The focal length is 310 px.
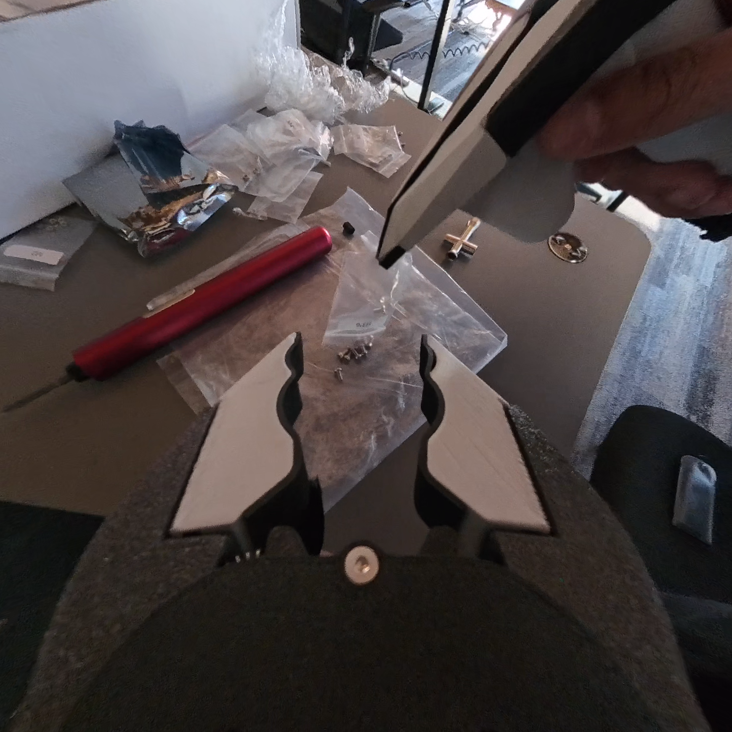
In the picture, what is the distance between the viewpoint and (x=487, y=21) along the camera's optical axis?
293.9 centimetres

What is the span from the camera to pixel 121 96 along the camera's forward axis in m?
0.20

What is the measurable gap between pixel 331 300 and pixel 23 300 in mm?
183

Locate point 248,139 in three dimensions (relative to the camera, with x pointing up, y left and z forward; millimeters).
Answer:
(182, 94, 246)

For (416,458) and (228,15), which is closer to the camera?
(416,458)

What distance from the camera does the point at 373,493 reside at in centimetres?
16.2

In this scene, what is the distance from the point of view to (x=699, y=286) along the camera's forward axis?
1.88 metres

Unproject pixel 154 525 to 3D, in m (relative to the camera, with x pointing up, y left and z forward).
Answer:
(-0.032, 0.042, 0.061)

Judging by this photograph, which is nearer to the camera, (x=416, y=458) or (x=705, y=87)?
(x=705, y=87)

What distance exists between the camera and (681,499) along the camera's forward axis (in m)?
0.82

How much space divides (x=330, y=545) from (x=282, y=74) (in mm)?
360

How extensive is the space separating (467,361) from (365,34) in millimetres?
2220

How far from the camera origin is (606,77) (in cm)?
9.1

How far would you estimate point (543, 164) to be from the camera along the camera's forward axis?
112 mm

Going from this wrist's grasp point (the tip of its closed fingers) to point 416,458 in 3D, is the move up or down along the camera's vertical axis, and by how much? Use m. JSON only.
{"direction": "down", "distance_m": 0.066}

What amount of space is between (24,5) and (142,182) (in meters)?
0.14

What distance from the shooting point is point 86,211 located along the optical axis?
0.712ft

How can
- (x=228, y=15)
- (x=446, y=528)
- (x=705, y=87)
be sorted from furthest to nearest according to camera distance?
(x=228, y=15) → (x=705, y=87) → (x=446, y=528)

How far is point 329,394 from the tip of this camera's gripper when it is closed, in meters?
0.05

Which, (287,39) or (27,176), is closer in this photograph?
(27,176)

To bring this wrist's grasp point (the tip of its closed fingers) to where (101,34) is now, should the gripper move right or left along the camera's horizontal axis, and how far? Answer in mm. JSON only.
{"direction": "left", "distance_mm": 154}

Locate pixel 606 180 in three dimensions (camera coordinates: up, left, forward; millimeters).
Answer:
(81, -106, 135)

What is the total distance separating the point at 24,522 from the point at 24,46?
23.4 centimetres

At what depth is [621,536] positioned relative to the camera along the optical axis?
0.196ft

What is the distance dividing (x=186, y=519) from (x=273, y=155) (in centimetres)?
27.4

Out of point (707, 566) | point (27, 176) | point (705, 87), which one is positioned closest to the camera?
point (705, 87)

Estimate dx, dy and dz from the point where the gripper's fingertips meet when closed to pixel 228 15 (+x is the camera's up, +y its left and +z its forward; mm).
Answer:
(240, 100, 71)
